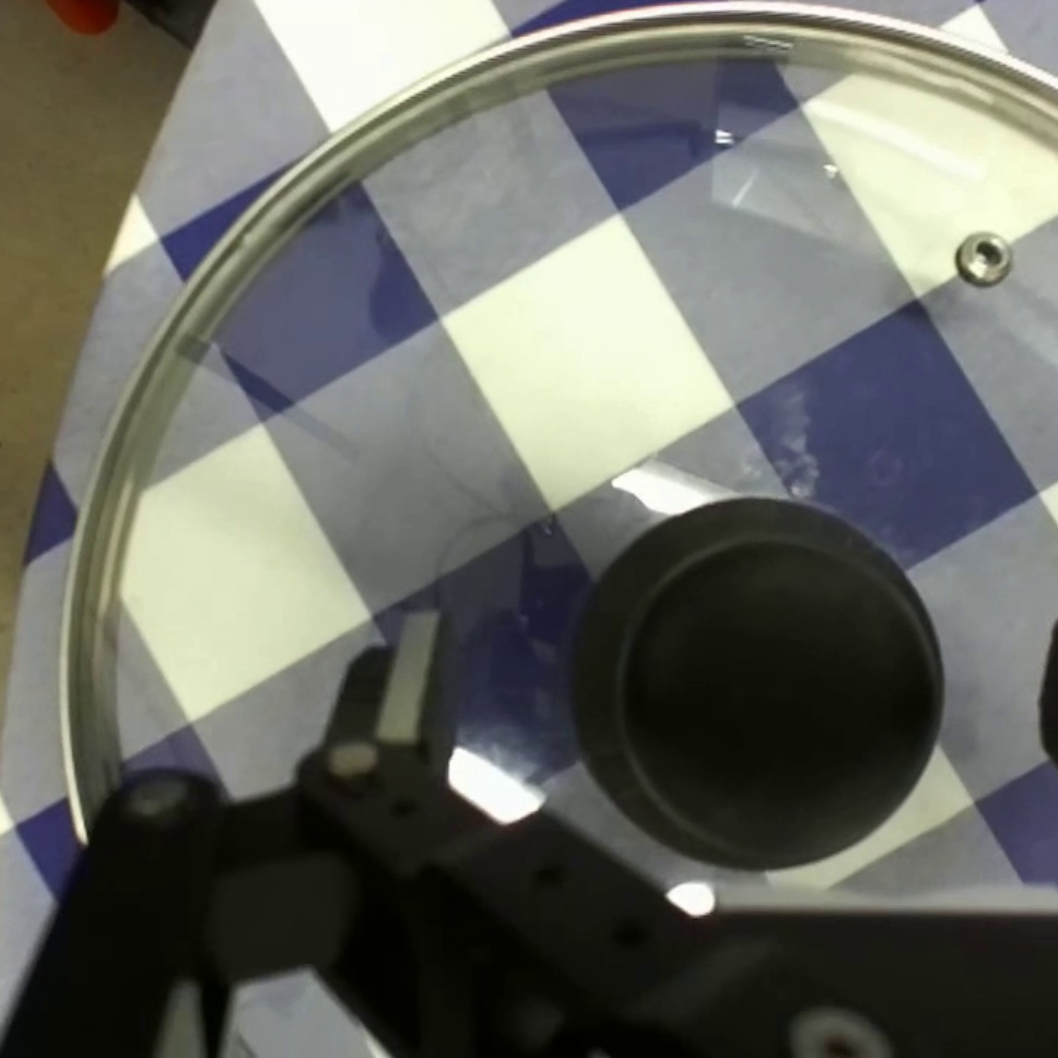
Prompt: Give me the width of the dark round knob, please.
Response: The true width of the dark round knob is 5 centimeters.

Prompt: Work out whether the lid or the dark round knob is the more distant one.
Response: Comparing the lid with the dark round knob, the object at greater depth is the lid.

